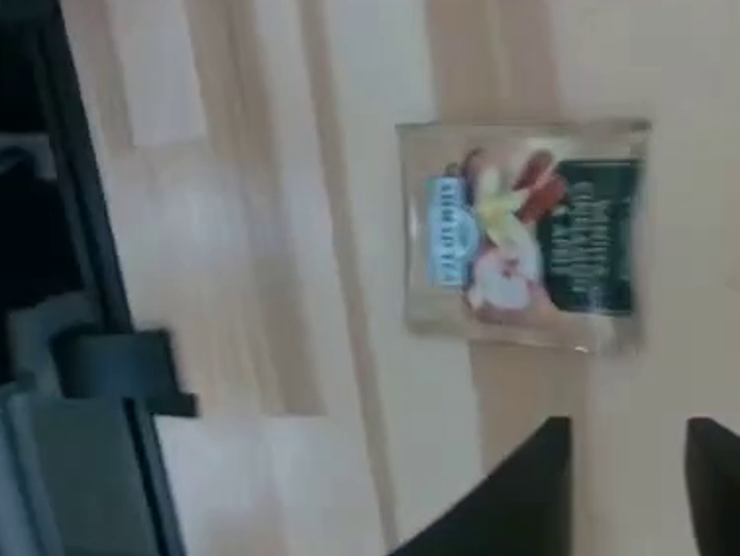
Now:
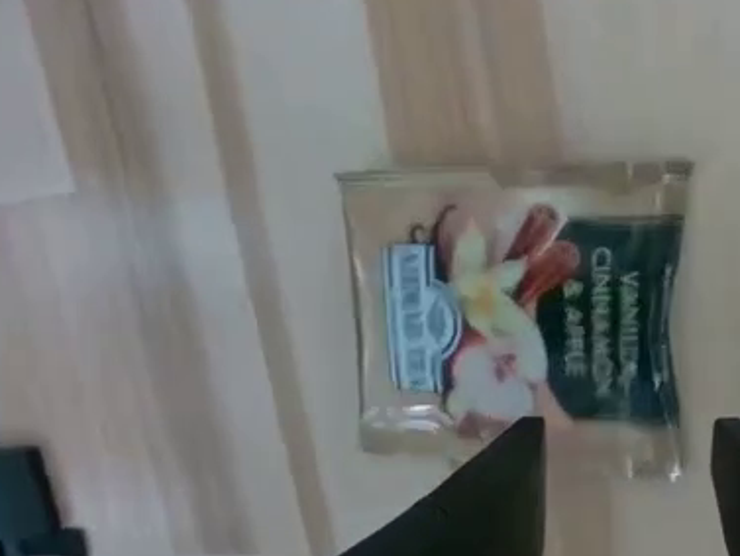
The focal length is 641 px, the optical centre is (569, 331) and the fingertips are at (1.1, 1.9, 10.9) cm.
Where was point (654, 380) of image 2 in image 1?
[619, 281]
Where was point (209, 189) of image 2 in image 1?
[304, 137]
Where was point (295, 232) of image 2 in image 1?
[364, 167]
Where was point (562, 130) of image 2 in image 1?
[560, 95]
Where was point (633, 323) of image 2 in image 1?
[603, 237]
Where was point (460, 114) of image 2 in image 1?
[487, 83]
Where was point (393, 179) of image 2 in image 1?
[437, 130]
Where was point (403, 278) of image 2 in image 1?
[441, 202]
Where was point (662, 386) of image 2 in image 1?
[625, 286]
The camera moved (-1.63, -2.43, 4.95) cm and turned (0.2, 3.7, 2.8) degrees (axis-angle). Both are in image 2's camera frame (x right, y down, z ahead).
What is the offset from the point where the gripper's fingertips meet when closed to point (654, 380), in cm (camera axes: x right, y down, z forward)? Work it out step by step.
In image 1: (619, 281)
Lens distortion: small
Corrected for the turn = (619, 281) rotated by (-0.2, -3.7, -2.8) degrees = (575, 282)
Disparity in y = 282 - 380 = -98 px
Pixels from centre = 282 - 331 = -49 px
Depth = (focal length * move down - pixels from centre * move ahead) / disparity = (641 * (-2.43) - (-49) * 4.95) / (-98) = (-1557.63 - (-242.55)) / (-98) = -1315.08 / (-98) = 13.4 cm
Right of the camera = (x - centre x) * depth / focal length = (654 - 569) * 13.4 / 641 = 1.8 cm
Down from the camera = (y - centre y) * depth / focal length = (380 - 331) * 13.4 / 641 = 1.0 cm
From the fingertips = (right, down, depth) - fingertips = (1.8, 1.0, 13.4) - (1.1, 1.9, 10.9) = (0.7, -0.9, 2.5) cm
Would the fingertips close on that exact spot? no
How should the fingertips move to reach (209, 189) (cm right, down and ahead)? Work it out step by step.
In image 1: (304, 137)
Lens distortion: small
Corrected for the turn = (304, 137) rotated by (-0.2, -3.7, -2.8) degrees = (245, 148)
Disparity in y = 148 - 189 = -41 px
Pixels from centre = 148 - 331 = -183 px
Depth = (focal length * move down - pixels from centre * move ahead) / disparity = (641 * (-2.43) - (-183) * 4.95) / (-41) = (-1557.63 - (-905.85)) / (-41) = -651.78 / (-41) = 15.9 cm
Right of the camera = (x - centre x) * depth / focal length = (209 - 569) * 15.9 / 641 = -8.9 cm
Down from the camera = (y - centre y) * depth / focal length = (189 - 331) * 15.9 / 641 = -3.5 cm
From the fingertips = (right, down, depth) - fingertips = (-8.9, -3.5, 15.9) - (1.1, 1.9, 10.9) = (-10.0, -5.4, 5.0) cm
Would the fingertips close on that exact spot? no
